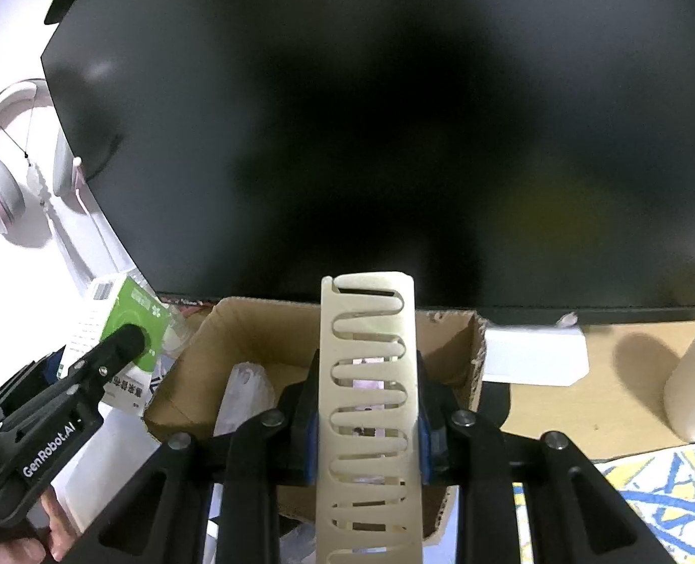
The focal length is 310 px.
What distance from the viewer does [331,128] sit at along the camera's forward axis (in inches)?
5.96

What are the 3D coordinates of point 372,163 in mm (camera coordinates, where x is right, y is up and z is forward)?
(13, 65, 160)

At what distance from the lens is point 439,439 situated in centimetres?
7.1

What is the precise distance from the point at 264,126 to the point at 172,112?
3.00 inches

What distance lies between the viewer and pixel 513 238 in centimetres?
16.4

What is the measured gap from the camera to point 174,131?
0.571 ft

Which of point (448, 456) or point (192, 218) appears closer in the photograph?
point (448, 456)

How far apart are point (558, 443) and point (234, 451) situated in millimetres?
82

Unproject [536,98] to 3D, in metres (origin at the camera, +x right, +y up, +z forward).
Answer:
(0.087, 0.086, 0.106)

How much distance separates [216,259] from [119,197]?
0.130m

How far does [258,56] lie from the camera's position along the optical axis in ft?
0.421

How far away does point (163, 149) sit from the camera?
0.187m

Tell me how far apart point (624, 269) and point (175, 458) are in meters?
0.249

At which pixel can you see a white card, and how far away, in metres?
(534, 353), 0.224 metres

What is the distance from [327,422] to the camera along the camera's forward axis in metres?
0.085

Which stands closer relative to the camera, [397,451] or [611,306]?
[397,451]

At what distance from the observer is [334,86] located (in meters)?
0.134
